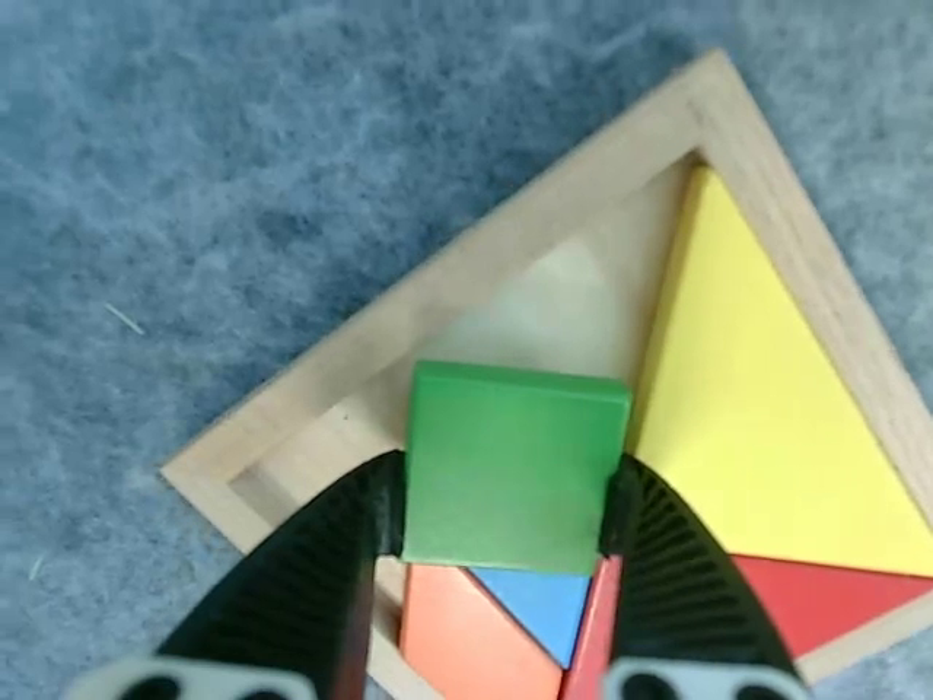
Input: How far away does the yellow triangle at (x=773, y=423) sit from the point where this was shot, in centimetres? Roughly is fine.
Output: ~12 centimetres
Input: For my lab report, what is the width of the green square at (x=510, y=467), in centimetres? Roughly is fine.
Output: ~3 centimetres
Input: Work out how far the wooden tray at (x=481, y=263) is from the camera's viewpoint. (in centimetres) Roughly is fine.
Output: ~11 centimetres
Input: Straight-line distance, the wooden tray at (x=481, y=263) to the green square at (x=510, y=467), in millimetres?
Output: ~34 millimetres
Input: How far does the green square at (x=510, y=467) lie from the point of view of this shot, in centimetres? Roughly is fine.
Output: ~11 centimetres
